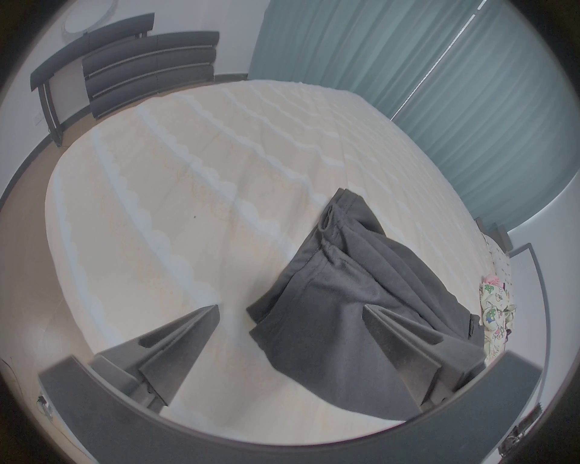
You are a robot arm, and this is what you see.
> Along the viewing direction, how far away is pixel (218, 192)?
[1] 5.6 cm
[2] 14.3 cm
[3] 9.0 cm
[2]
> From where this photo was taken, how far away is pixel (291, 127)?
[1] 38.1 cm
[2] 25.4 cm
[2]
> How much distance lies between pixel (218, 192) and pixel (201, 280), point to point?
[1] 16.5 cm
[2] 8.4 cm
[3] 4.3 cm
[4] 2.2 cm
[2]
